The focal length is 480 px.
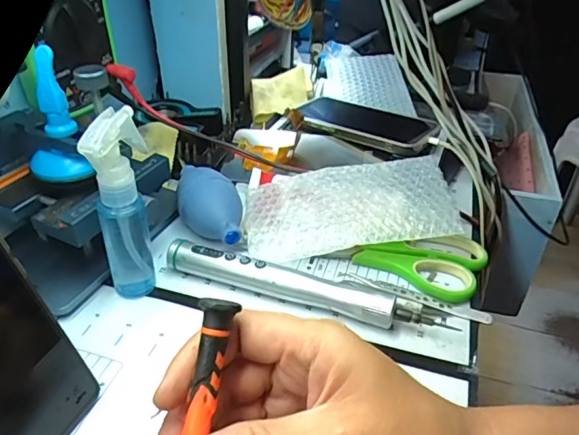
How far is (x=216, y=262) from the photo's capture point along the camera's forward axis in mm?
354

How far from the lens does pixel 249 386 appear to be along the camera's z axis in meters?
0.218

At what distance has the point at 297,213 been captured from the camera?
1.278 ft

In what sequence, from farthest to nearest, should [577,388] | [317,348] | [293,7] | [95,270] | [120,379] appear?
[577,388]
[293,7]
[95,270]
[120,379]
[317,348]

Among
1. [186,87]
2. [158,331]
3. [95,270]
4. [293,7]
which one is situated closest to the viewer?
[158,331]

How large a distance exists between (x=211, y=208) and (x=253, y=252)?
48 millimetres

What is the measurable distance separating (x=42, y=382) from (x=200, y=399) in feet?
0.476

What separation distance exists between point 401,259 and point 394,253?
0.010m

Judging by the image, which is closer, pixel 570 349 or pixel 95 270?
pixel 95 270

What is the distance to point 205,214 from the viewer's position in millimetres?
380

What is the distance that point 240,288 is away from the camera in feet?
1.167

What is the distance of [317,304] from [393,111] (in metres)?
0.283

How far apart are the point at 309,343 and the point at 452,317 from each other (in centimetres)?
17.5

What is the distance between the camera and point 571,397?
1.134 metres

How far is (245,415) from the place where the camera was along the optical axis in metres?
0.224

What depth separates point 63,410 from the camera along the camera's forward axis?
0.276 metres

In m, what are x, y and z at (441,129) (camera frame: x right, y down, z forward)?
(0.150, -0.087, 0.474)

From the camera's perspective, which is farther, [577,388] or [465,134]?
[577,388]

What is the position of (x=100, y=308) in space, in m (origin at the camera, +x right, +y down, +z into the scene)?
(-0.134, 0.065, 0.341)

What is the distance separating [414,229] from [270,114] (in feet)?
0.795

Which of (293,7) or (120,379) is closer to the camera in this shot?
(120,379)

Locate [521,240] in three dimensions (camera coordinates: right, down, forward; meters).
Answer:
(0.256, 0.025, 0.531)

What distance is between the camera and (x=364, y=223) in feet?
1.209
